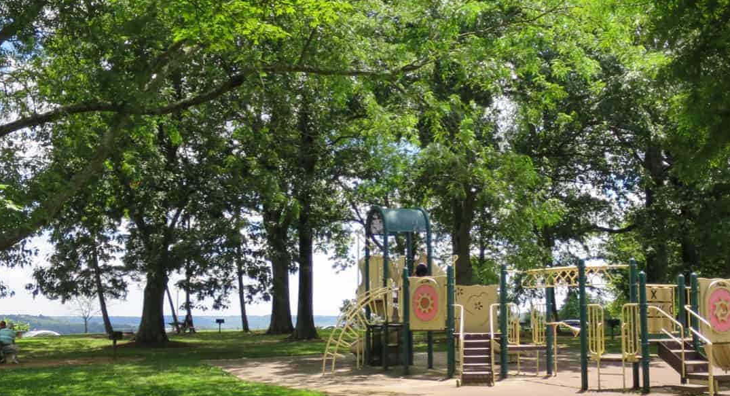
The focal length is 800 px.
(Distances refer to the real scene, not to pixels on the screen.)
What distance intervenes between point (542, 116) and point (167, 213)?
1353 cm

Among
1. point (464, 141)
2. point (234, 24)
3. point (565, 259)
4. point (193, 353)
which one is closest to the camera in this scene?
point (234, 24)

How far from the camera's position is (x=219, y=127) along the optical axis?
2734cm

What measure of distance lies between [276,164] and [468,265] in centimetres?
747

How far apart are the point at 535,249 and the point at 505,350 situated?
9.20 m

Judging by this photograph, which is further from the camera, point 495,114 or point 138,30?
point 495,114

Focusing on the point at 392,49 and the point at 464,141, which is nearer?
the point at 392,49

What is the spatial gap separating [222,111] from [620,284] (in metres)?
21.9

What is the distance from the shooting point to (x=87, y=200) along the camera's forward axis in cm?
2525

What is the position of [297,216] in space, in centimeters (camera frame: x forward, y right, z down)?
(2471, -211, 57)

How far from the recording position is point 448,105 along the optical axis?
730 inches

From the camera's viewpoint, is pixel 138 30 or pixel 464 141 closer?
pixel 138 30

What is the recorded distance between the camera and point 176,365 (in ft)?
64.0

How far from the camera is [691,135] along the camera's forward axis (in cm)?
876

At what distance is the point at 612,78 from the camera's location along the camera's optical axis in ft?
86.0

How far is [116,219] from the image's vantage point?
2934 cm

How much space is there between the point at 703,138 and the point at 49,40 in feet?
36.7

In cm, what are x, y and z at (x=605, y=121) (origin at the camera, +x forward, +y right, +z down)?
(2726, 813, -259)

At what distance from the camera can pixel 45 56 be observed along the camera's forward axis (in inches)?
663

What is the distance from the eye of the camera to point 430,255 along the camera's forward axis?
19.1 m

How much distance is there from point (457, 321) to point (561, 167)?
49.2 feet

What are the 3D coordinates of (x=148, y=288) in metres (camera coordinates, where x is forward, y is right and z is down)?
(29.95, -8.21, 3.42)

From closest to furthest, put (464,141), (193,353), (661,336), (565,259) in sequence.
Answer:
1. (661,336)
2. (464,141)
3. (193,353)
4. (565,259)
